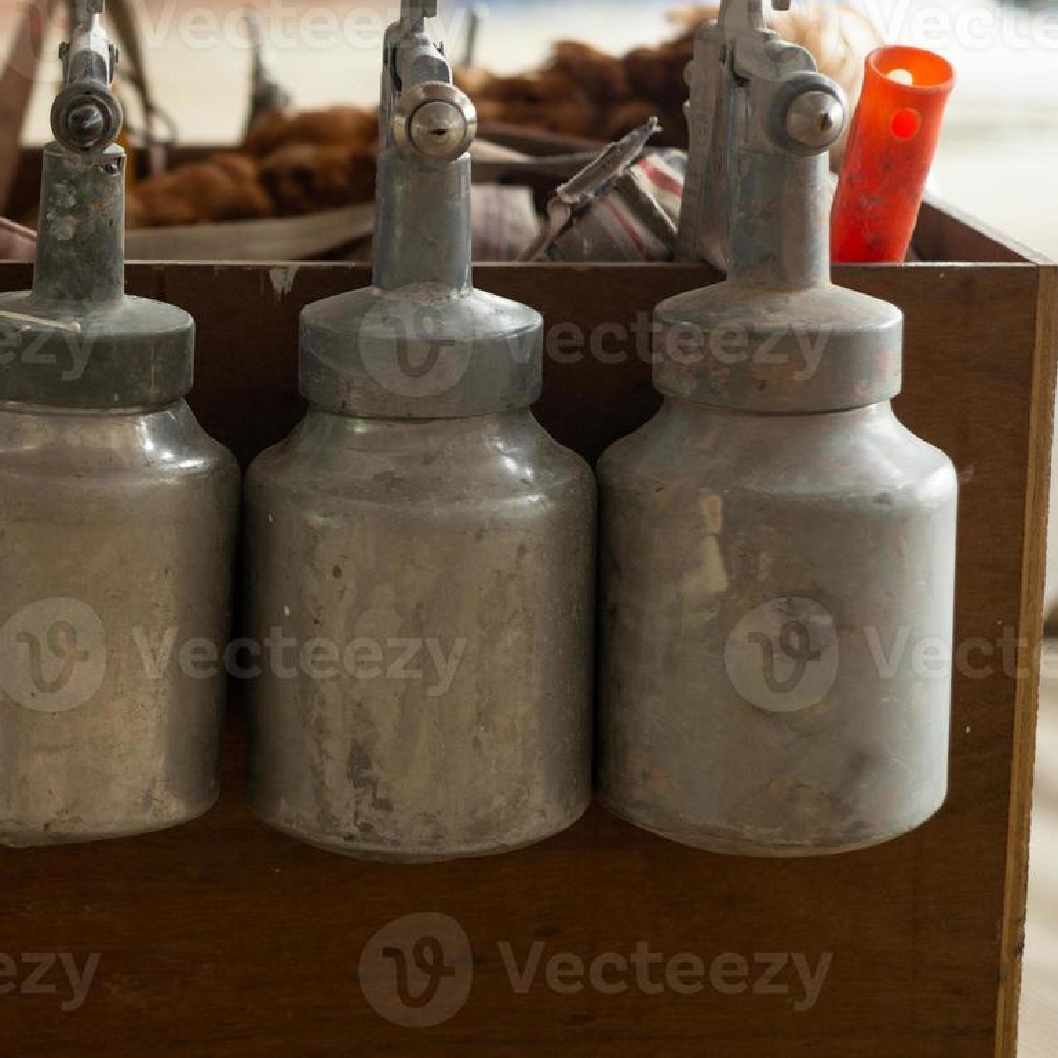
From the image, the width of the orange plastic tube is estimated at 2.8 cm.
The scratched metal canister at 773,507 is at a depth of 100.9 cm.
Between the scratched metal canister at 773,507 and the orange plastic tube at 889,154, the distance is 17.5 cm.
